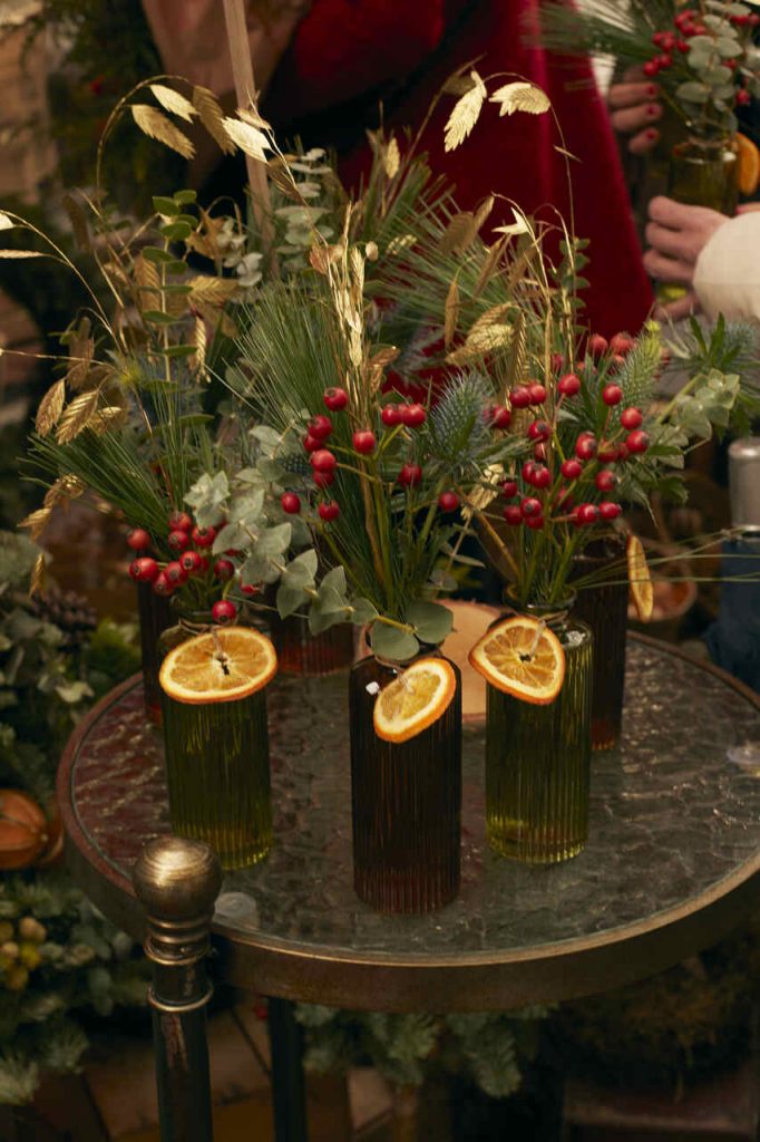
1. What's the camera depth reading for the gold painted leaf @ x=465, y=113 in metres?
1.30
2. Can you estimate how wide the ribbed glass vase @ x=541, y=760 actually is in metres?
0.06
3. Across, is the amber glass vase @ x=405, y=801 bigger than 0.03 meters?
yes
4. What is the distance between the camera and the ribbed glass vase @ x=541, y=760 in metres?
1.39
